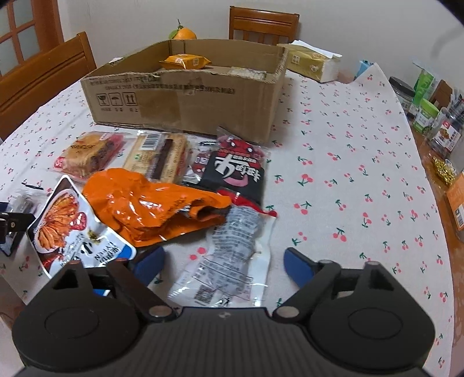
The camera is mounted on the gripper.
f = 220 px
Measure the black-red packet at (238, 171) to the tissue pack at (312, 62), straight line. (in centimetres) 36.5cm
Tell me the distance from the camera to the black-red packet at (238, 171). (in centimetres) 18.1cm
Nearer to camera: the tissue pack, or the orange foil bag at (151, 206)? The orange foil bag
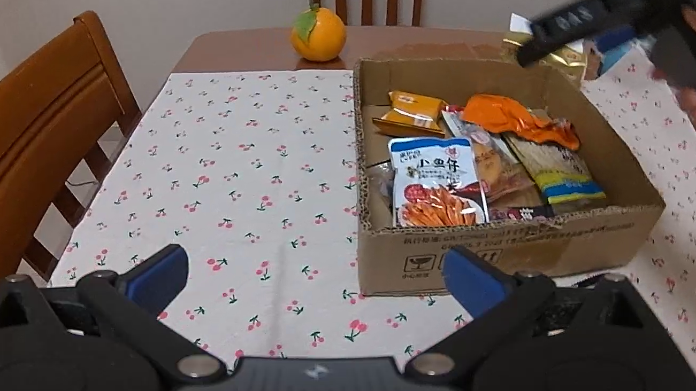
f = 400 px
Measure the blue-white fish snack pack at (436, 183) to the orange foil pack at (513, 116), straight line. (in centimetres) 13.9cm
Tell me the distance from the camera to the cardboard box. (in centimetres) 23.8cm
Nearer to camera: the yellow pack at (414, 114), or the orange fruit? The yellow pack
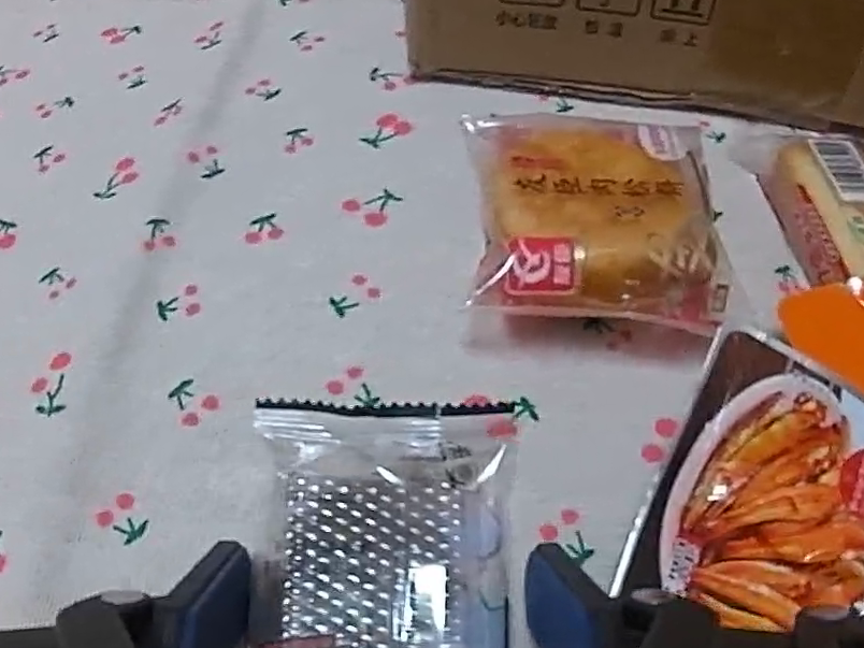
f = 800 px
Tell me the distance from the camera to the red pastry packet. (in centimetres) 19.0cm
